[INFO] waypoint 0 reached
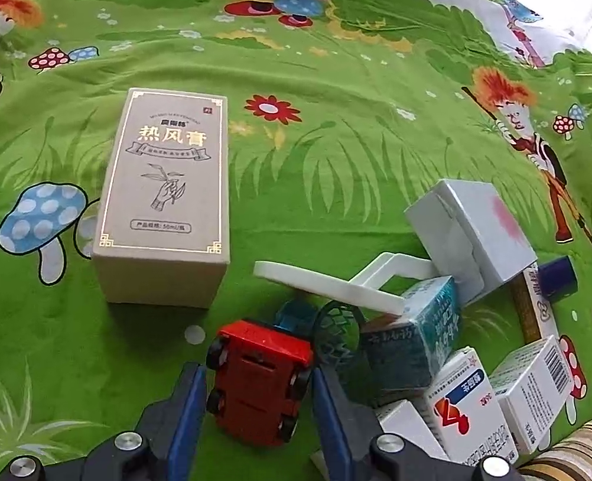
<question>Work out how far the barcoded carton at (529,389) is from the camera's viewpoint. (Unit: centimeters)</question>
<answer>about 15.5 centimetres</answer>
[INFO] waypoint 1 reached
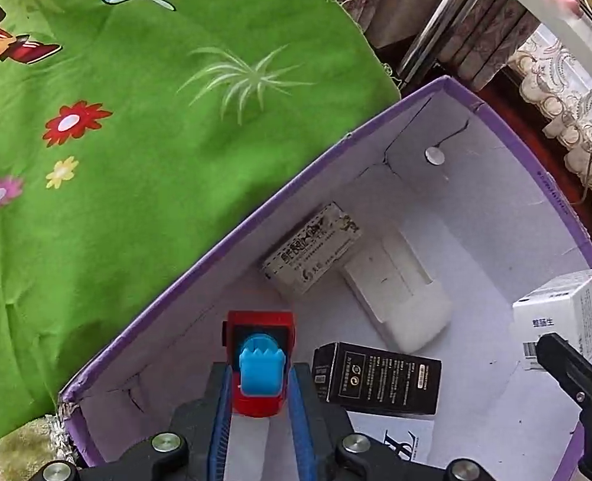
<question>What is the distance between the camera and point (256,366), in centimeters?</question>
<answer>about 13.6 centimetres</answer>
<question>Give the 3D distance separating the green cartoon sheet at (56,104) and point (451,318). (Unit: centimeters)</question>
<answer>about 32.4 centimetres</answer>
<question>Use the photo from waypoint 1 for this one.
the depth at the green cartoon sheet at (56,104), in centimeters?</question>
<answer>about 15.4 centimetres</answer>
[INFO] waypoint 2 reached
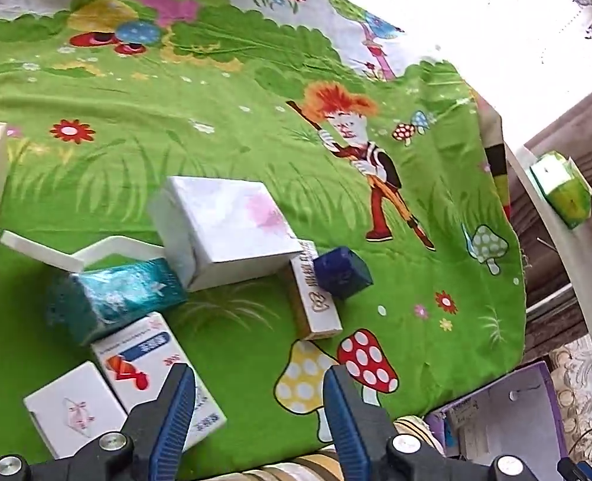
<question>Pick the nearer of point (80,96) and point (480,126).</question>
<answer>point (80,96)</answer>
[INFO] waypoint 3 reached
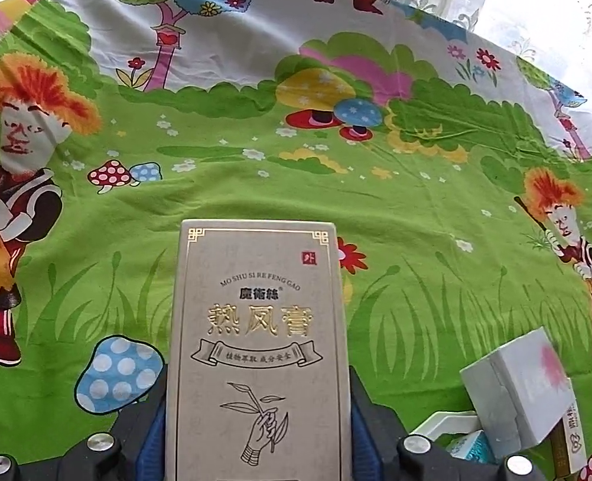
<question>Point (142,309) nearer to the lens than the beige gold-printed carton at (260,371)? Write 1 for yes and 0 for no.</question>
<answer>0</answer>
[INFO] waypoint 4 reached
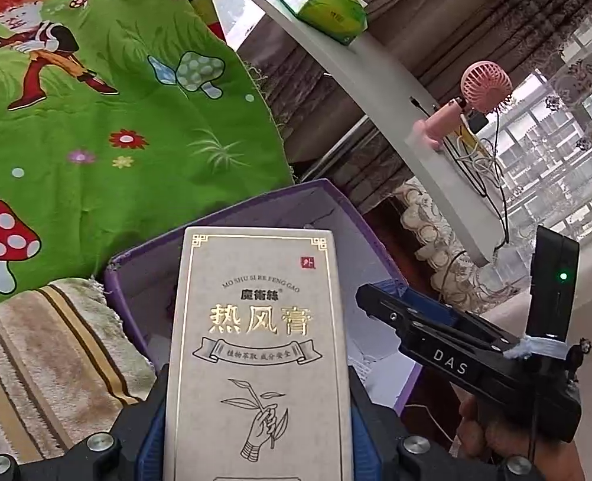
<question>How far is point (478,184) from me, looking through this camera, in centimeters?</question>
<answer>about 68.9 centimetres</answer>
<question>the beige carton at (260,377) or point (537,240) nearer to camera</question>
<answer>the beige carton at (260,377)</answer>
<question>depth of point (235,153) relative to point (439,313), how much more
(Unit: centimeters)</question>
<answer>about 10.3 centimetres</answer>
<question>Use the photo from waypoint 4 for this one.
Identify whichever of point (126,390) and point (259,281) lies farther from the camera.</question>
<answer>point (126,390)</answer>
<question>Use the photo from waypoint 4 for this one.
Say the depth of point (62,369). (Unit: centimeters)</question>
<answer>about 12.2 centimetres</answer>
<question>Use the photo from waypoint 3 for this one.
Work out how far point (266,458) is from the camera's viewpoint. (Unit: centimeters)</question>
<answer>about 8.4 centimetres</answer>
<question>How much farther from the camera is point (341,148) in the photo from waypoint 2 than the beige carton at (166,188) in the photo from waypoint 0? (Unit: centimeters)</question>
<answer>30.7 centimetres</answer>
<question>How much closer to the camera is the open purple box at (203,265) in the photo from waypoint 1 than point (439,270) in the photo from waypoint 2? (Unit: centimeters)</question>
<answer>26.5 centimetres</answer>
